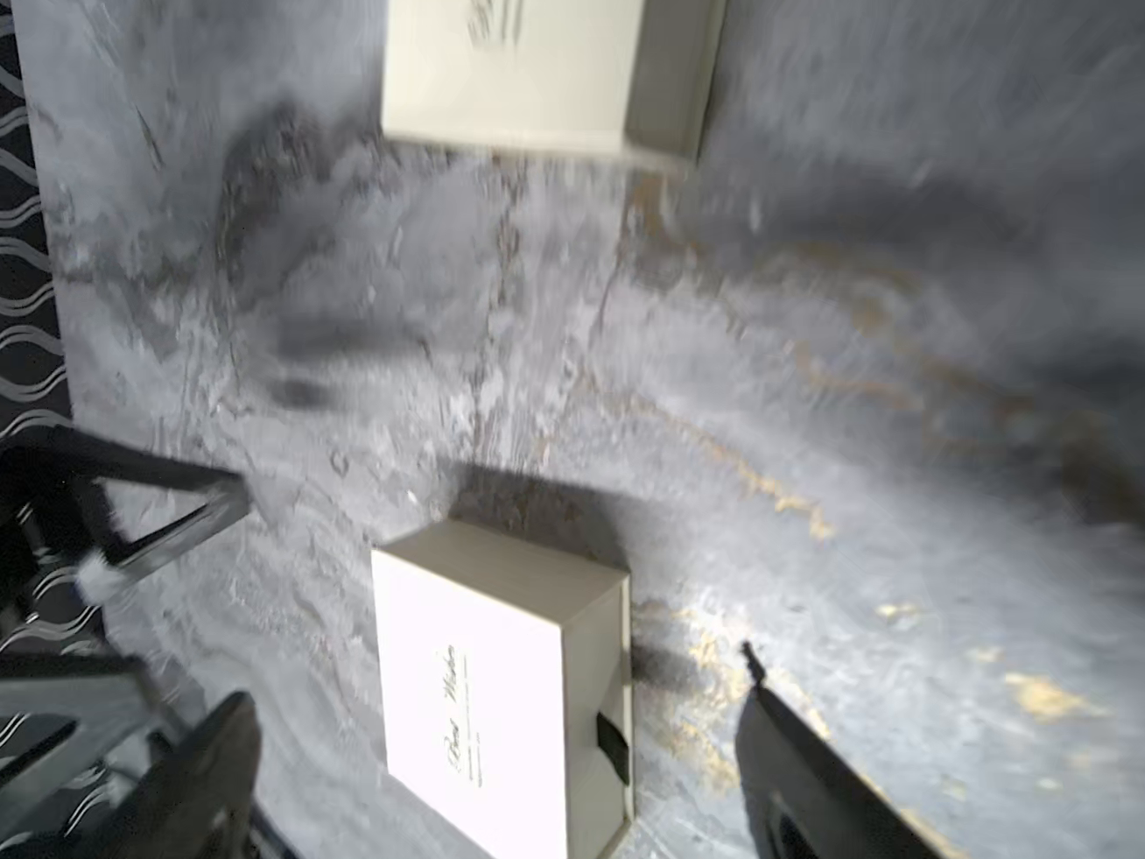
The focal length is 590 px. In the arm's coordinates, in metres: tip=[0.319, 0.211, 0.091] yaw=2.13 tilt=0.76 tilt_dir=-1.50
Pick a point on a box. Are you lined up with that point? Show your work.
Box: at (503, 619)
Where the gripper would land if lowered vertically: (709, 559)
Error right in the image ≈ -0.044 m
Error up in the image ≈ -0.017 m
Image right, in the arm's axes = (cos(yaw), sin(yaw)) = (cos(2.13), sin(2.13)) = (-0.531, 0.848)
Image up, in the arm's axes = (-sin(yaw), cos(yaw)) = (-0.848, -0.531)
Move = error right * image right + error up * image up = -0.044 * (-0.531, 0.848) + (-0.017) * (-0.848, -0.531) = (0.038, -0.028) m
Goal = tip + move = (0.319, 0.211) + (0.038, -0.028) = (0.357, 0.183) m
Distance to move = sqrt(0.038^2 + (-0.028)^2) = 0.047 m
Lined up (within 0.02 m)? 0.047 >= 0.02, so no
